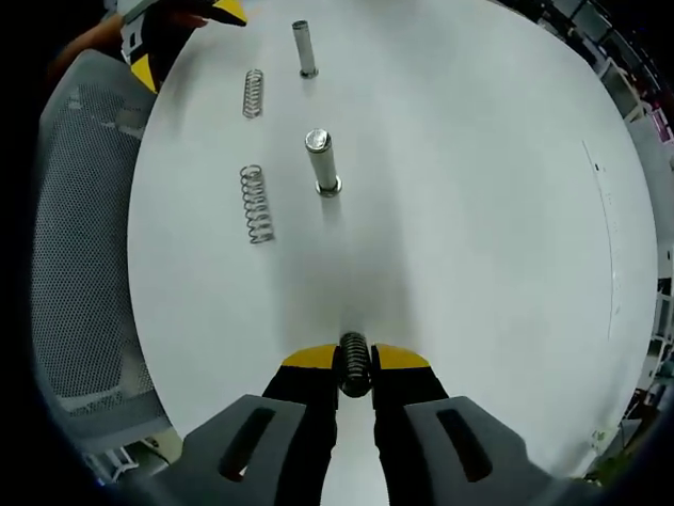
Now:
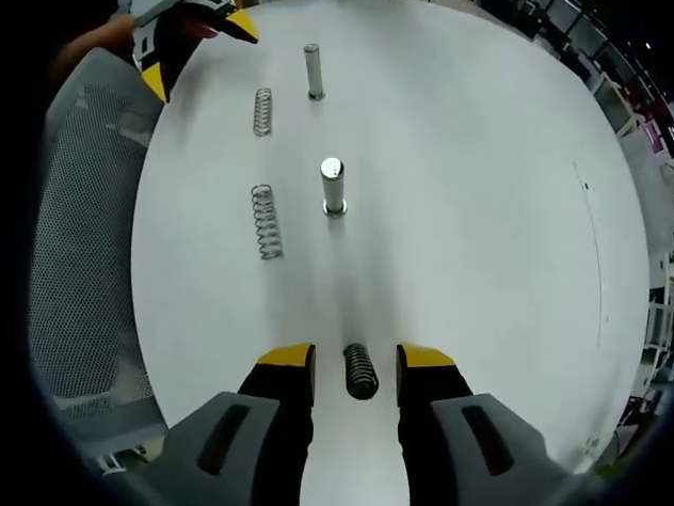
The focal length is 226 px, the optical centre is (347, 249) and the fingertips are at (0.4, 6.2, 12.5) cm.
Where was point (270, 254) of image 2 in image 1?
[260, 237]
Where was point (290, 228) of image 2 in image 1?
[282, 211]
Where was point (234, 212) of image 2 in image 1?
[224, 197]
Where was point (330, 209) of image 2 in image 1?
[323, 188]
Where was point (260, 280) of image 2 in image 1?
[252, 266]
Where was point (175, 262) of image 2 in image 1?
[169, 251]
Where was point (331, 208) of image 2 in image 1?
[324, 186]
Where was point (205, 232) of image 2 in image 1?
[196, 219]
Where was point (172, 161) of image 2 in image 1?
[166, 151]
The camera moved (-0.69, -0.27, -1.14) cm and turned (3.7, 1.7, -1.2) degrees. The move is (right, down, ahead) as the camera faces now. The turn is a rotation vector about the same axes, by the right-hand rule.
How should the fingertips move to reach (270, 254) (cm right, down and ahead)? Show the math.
Match in image 1: (260, 237)
Lens distortion: too large to triangulate
Estimated depth ~ 15.0 cm
Right of the camera ~ -5.3 cm
Down from the camera ~ 0.4 cm
From the fingertips = (right, down, depth) - fingertips = (-5.3, 0.4, 15.0) - (0.4, 6.2, 12.5) = (-5.7, -5.8, 2.5) cm
Is that point where the fingertips would close? no
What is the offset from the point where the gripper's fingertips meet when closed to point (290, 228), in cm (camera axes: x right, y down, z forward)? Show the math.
Match in image 1: (282, 211)
Lens distortion: too large to triangulate
Estimated depth ~ 15.4 cm
Right of the camera = (x - centre x) * depth / focal length = (290 - 347) * 15.4 / 226 = -3.9 cm
Down from the camera = (y - centre y) * depth / focal length = (228 - 249) * 15.4 / 226 = -1.4 cm
From the fingertips = (right, down, depth) - fingertips = (-3.9, -1.4, 15.4) - (0.4, 6.2, 12.5) = (-4.3, -7.6, 2.9) cm
Is that point where the fingertips would close? no
